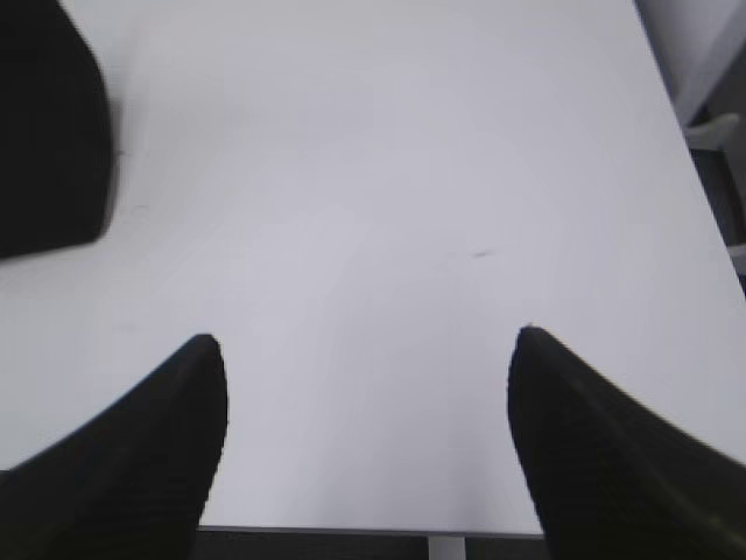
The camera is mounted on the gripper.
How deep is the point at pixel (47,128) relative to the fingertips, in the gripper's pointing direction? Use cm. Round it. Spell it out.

Twenty-four centimetres.

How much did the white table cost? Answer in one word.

Unknown

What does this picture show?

A mostly bare white tabletop seen from above, with two dark gripper fingers at the bottom and part of a black object at the upper left.

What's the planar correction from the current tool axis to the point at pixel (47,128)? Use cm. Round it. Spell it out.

Eighteen centimetres to the left and zero centimetres up.

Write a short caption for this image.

A gripper's dark fingers reach over a nearly empty white table.

